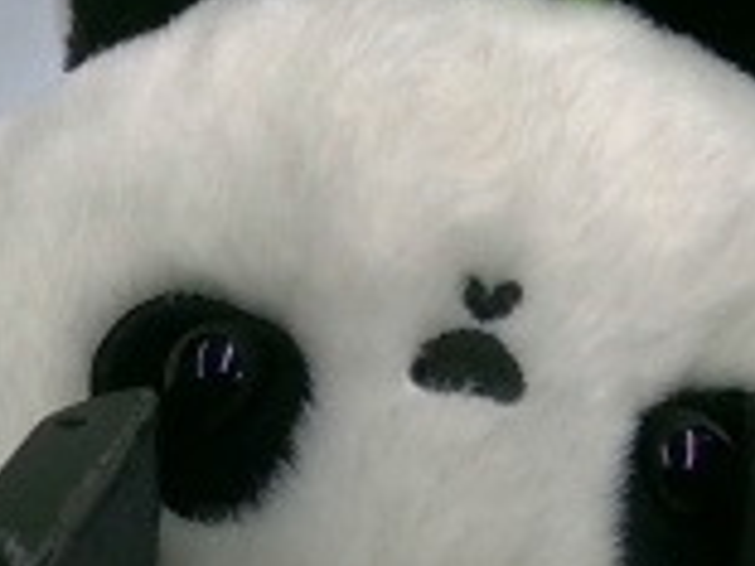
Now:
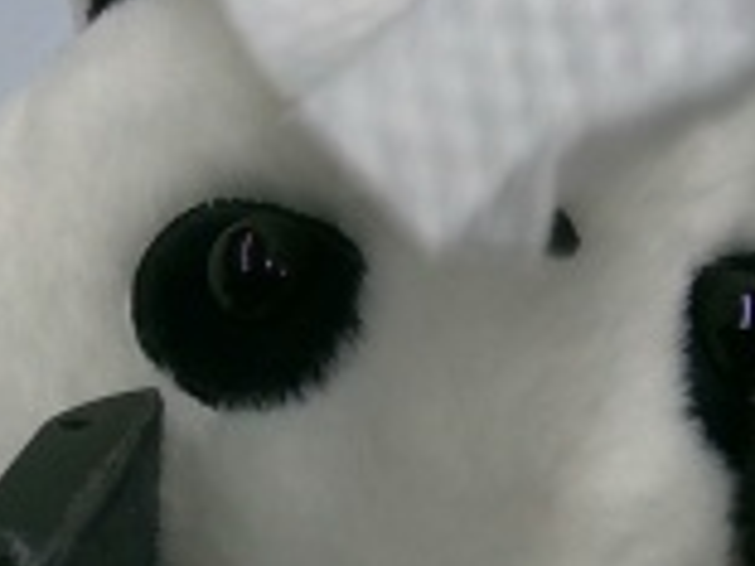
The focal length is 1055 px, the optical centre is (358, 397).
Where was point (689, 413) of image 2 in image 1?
moved
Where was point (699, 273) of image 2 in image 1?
moved
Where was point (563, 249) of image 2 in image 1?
moved
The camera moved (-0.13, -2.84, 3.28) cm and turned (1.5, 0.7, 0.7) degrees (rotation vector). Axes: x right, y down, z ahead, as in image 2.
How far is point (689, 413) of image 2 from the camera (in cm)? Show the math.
In image 1: it moved, so can't triangulate
Estimated depth ≈ 9.1 cm
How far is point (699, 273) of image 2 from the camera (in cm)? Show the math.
In image 1: it moved, so can't triangulate
Estimated depth ≈ 9.0 cm
